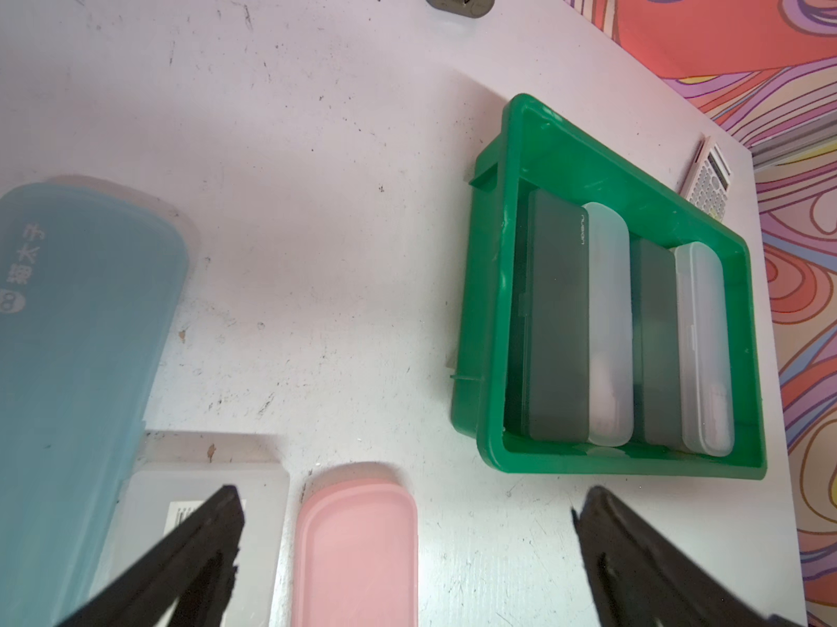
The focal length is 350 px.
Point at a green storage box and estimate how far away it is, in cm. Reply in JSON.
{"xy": [542, 155], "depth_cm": 30.3}
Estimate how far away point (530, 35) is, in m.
0.38
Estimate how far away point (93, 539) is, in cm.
15.5
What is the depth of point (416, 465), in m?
0.25
